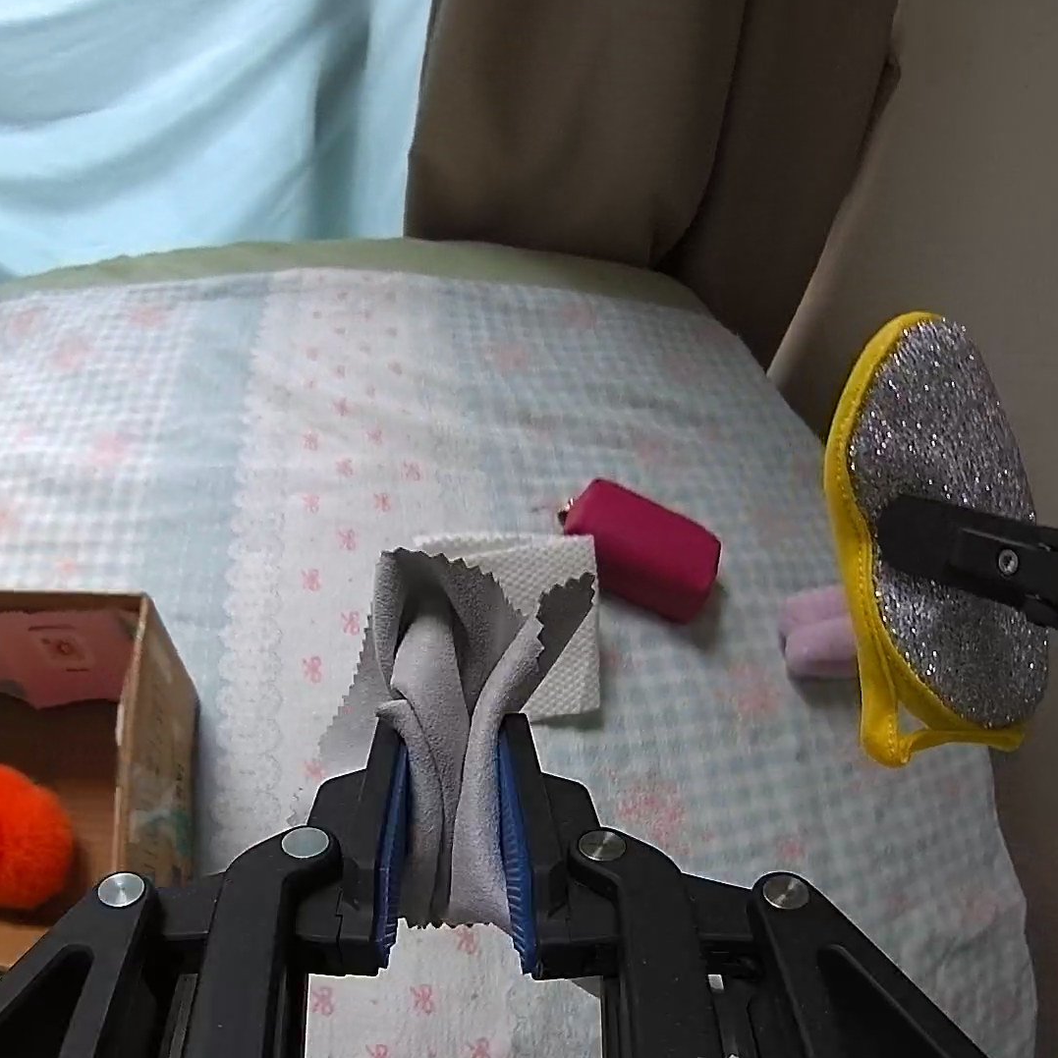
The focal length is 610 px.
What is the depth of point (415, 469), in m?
0.431
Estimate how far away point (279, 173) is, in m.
0.752
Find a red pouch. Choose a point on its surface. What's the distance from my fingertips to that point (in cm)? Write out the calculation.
Where the fingertips would meet: at (453, 735), depth: about 13.1 cm
Red pouch: at (658, 558), depth: about 35.9 cm
Ahead = object depth - fingertip depth = 35.9 - 13.1 = 22.8 cm
Right of the fingertips: about 12.6 cm
Down from the fingertips: about -4.7 cm
Total distance = sqrt(ahead^2 + right^2 + down^2) = sqrt(22.8^2 + 12.6^2 + (-4.7)^2) = 26.5 cm
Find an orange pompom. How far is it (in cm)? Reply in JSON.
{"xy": [3, 833], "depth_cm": 20.0}
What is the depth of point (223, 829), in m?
0.279
